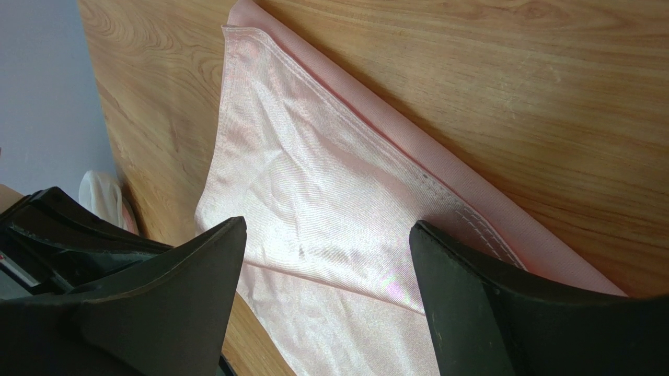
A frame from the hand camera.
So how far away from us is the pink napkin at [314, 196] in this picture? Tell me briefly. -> Maybe 197 millimetres.
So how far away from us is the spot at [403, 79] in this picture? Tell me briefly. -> Maybe 137 millimetres.
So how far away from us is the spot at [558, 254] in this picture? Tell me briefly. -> Maybe 112 millimetres.
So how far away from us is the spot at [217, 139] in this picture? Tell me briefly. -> Maybe 272 millimetres.
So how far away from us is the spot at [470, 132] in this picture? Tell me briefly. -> Maybe 124 millimetres.
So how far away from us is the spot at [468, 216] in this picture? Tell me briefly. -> Maybe 130 millimetres.
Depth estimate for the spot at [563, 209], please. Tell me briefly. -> Somewhere near 108 millimetres.
